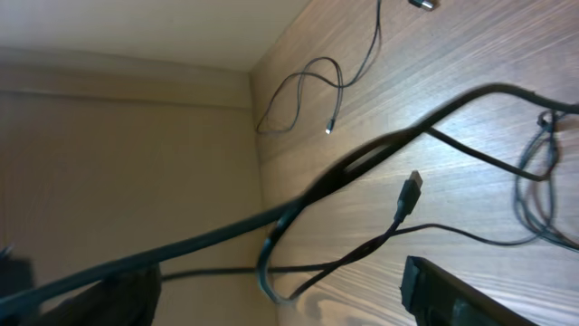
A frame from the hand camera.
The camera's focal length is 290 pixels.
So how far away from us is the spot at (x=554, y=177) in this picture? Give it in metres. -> Roughly 0.273 metres.
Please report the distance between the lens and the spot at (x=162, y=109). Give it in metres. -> 0.735 metres or so.
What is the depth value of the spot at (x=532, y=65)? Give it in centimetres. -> Approximately 28.4 centimetres.
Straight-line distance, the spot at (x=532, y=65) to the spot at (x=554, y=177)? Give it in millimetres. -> roughly 109 millimetres
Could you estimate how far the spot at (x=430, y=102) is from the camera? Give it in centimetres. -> The spot at (x=430, y=102) sits about 37.8 centimetres away.
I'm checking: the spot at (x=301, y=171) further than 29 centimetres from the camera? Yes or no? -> yes
